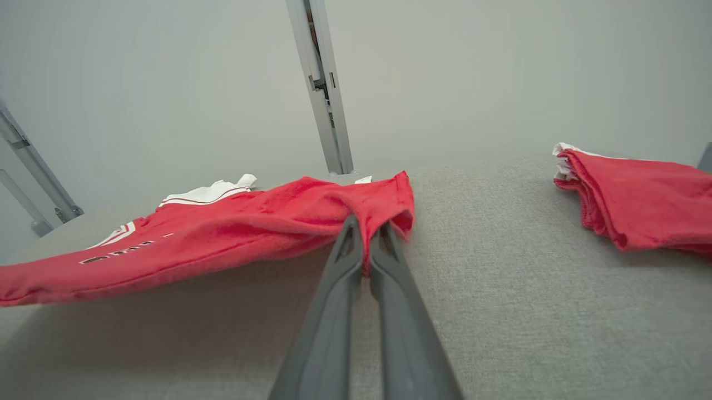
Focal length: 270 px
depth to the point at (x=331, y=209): 0.141 meters
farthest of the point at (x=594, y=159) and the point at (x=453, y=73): The point at (x=453, y=73)
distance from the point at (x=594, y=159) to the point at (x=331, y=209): 0.295 meters
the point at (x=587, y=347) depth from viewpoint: 0.176 meters
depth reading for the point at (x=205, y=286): 0.273 meters
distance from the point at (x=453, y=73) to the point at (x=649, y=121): 0.502 meters
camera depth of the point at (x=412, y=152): 0.740 meters
